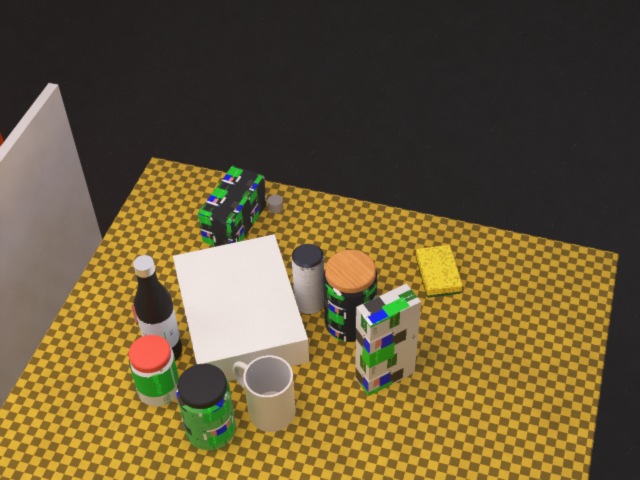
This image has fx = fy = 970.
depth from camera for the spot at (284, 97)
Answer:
3.23 m.
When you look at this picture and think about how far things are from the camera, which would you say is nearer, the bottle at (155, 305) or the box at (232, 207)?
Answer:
The bottle.
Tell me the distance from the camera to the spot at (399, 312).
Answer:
1.44 m.
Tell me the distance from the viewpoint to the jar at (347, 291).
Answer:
1.53 m.
